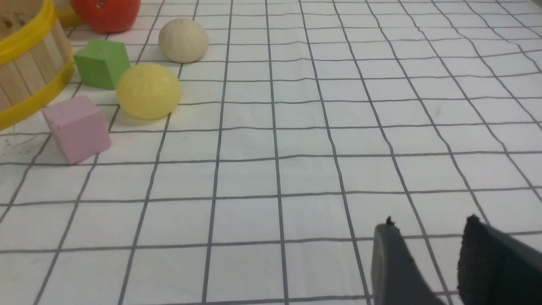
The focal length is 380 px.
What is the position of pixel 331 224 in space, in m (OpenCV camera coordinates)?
(0.036, 0.045, 0.264)

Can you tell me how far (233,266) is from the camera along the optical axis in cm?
24.0

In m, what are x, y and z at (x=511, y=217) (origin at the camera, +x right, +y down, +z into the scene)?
(0.162, 0.041, 0.270)

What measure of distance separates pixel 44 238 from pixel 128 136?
4.25 inches

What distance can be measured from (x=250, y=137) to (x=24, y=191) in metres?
0.17

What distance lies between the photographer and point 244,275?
0.23 m

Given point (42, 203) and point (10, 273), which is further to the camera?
point (42, 203)

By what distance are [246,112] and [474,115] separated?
0.689 feet

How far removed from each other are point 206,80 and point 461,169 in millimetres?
252

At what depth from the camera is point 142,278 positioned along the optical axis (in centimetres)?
23.3

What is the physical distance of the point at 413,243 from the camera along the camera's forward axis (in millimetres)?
254

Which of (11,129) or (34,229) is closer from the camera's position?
(34,229)

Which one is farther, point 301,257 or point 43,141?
point 43,141

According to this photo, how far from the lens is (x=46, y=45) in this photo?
0.35 m

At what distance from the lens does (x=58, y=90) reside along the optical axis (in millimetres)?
374

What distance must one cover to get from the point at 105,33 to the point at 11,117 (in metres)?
0.17

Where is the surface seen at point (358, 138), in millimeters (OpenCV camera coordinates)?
(69, -18, 330)

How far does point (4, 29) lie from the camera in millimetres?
410

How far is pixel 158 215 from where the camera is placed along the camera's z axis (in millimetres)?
268

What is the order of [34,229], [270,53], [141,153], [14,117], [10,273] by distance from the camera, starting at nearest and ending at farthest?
[10,273] → [34,229] → [141,153] → [14,117] → [270,53]

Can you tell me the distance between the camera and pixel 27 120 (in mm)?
345

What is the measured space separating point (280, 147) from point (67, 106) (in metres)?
0.17

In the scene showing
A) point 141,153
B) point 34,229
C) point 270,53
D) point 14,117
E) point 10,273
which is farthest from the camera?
point 270,53
